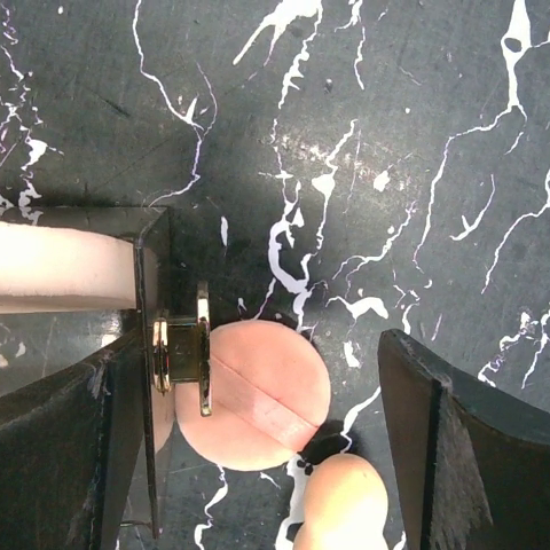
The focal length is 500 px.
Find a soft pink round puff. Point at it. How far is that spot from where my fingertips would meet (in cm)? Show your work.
Where the fingertips would meet: pixel (266, 339), depth: about 14.9 cm
Soft pink round puff: pixel (269, 375), depth: about 18.4 cm
Ahead = object depth - fingertip depth = 18.4 - 14.9 = 3.5 cm
Right of the fingertips: about -0.1 cm
Down from the fingertips: about 1.8 cm
Straight-line distance = sqrt(ahead^2 + right^2 + down^2) = sqrt(3.5^2 + (-0.1)^2 + 1.8^2) = 3.9 cm
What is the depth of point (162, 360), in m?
0.139
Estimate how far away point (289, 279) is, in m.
0.185
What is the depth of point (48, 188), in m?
0.167
